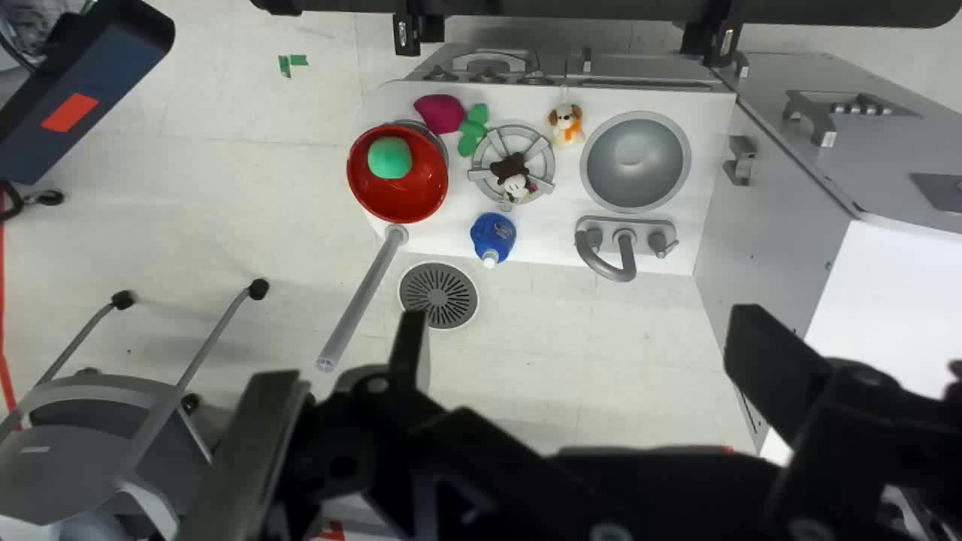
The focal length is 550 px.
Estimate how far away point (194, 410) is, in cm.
209.7
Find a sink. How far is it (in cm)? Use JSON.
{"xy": [635, 165], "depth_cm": 86.5}
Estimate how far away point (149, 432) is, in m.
1.237
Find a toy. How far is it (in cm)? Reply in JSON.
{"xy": [510, 167], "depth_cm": 86.4}
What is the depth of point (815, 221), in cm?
52.5
